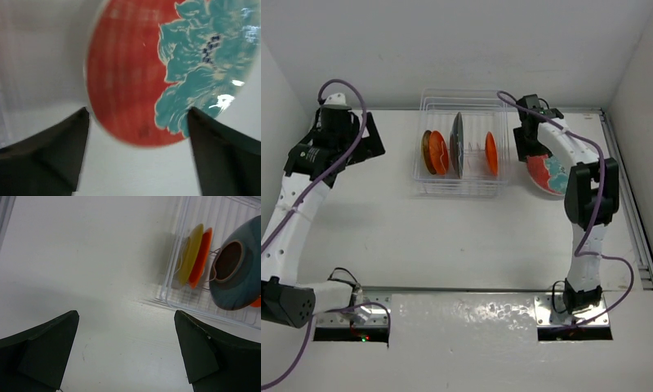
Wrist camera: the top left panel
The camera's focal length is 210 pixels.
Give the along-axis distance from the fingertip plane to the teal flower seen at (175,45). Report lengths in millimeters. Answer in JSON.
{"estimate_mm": 90}

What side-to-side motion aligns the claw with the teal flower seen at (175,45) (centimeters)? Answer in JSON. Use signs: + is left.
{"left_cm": -3.9}

